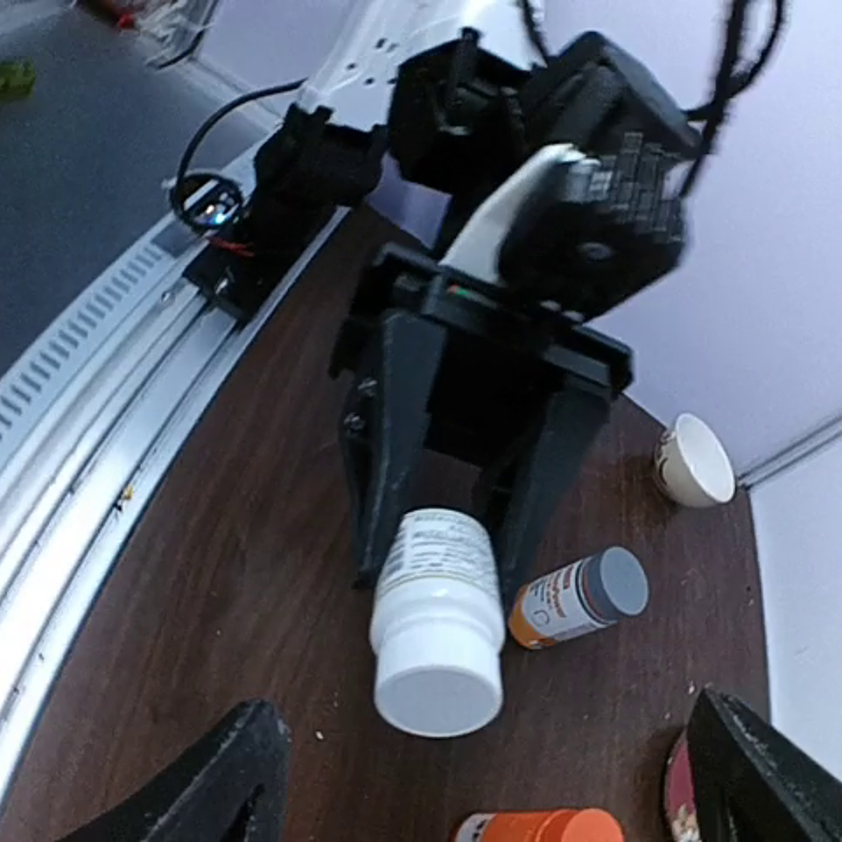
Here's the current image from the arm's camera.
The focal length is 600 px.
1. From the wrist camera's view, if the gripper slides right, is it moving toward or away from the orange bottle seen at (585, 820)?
toward
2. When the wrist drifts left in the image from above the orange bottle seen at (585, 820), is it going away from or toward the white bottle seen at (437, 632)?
toward
